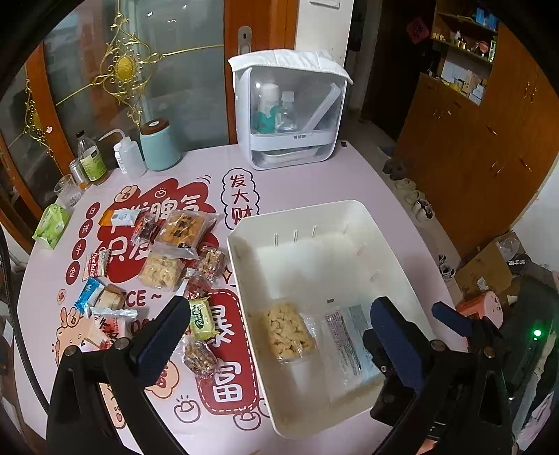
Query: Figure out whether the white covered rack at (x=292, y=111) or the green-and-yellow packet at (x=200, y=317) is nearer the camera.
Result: green-and-yellow packet
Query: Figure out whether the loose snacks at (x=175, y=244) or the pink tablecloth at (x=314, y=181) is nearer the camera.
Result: loose snacks
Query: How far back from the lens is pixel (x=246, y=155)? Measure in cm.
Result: 50.7
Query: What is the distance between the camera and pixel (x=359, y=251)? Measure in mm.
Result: 395
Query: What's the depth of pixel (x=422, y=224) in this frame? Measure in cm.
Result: 145.7
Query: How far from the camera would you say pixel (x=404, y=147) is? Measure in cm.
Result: 171.4
